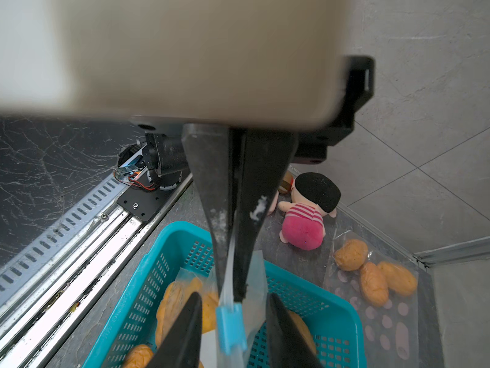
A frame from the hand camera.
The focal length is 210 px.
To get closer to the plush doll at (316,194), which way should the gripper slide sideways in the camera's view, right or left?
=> Right.
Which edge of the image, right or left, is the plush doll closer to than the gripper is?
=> Right.
